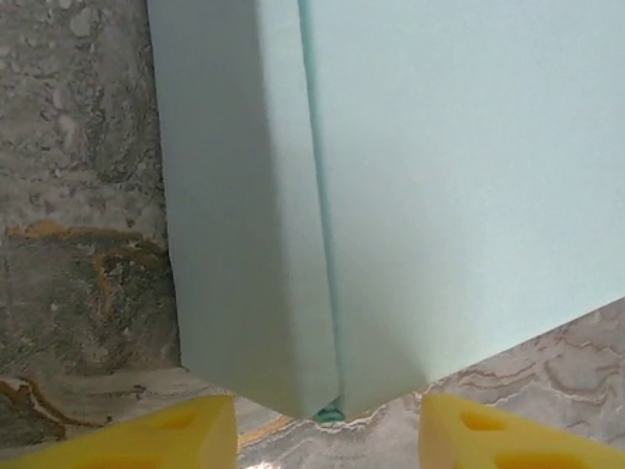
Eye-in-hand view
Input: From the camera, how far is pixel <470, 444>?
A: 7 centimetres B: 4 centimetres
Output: A
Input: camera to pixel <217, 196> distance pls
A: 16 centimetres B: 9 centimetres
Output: B
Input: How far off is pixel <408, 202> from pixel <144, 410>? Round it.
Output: 6 centimetres
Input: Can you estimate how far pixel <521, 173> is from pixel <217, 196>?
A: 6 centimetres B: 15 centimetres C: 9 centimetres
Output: A
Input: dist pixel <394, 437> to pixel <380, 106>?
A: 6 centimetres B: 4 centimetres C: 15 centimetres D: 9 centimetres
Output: D
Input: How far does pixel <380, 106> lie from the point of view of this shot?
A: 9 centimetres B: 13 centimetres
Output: A
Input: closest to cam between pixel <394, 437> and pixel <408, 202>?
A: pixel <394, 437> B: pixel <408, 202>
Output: B
